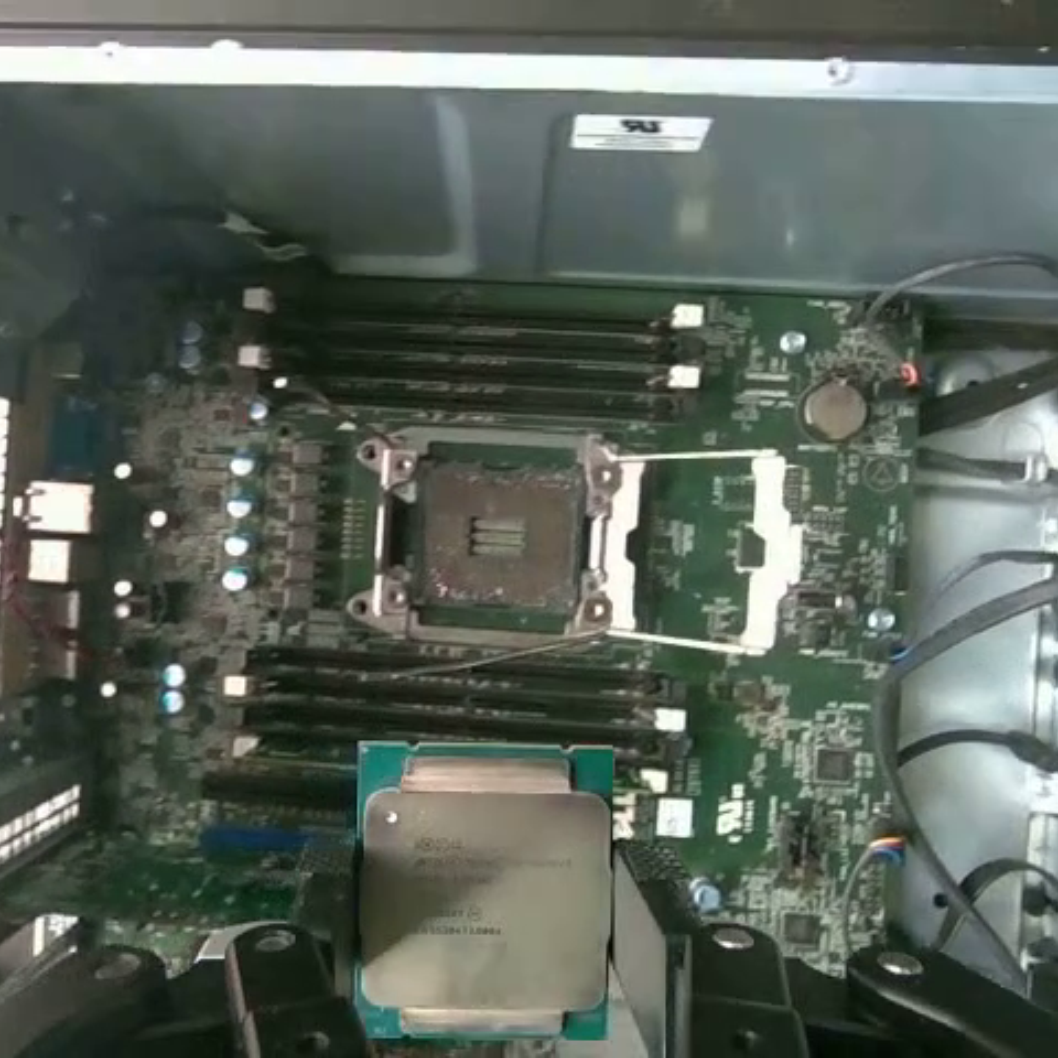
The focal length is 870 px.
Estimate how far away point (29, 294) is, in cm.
25.9
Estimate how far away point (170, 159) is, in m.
0.235
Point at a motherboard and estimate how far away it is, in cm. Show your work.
Position in the image: (424, 512)
Opposite edges: (98, 604), (900, 641)
Span in pixels = sqrt((900 - 98)^2 + (641 - 604)^2) = 803 px
True span: about 28.8 cm
Depth = focal length * true span / span in pixels = 870 * 28.8 / 803 = 31.2 cm
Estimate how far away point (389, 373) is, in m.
0.317
